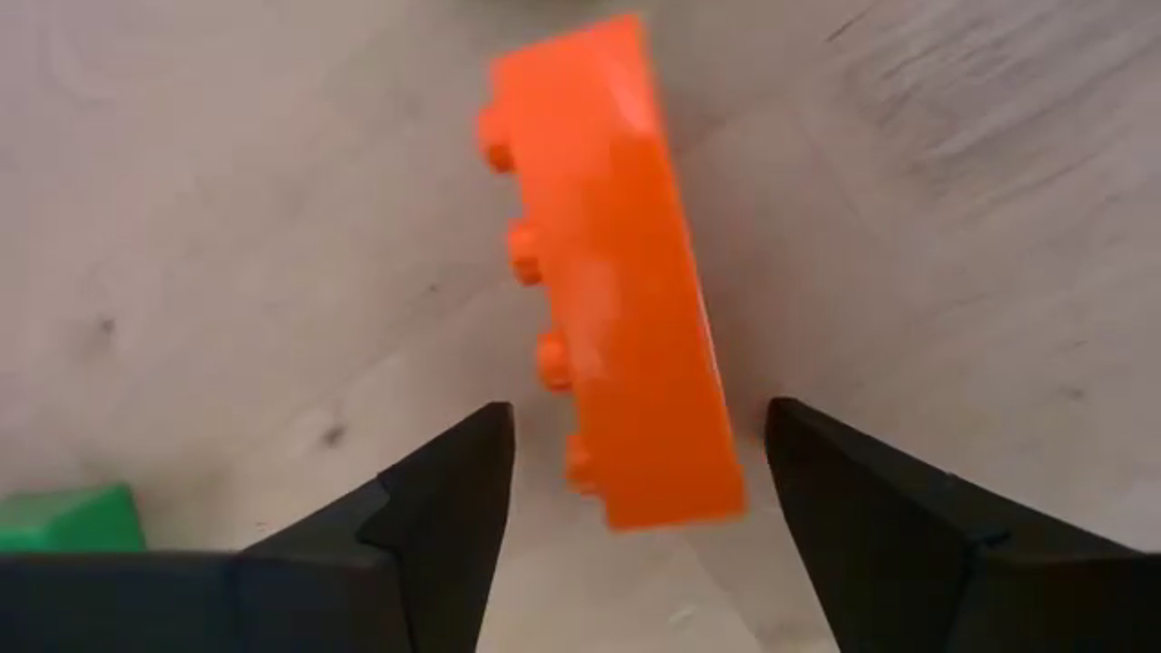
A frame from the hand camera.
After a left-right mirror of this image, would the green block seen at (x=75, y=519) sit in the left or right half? right
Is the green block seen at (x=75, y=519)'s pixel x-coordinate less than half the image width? yes
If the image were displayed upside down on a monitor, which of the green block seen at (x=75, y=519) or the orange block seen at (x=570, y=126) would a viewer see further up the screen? the green block
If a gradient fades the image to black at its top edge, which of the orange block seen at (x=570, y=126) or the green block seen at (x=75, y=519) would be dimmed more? the orange block
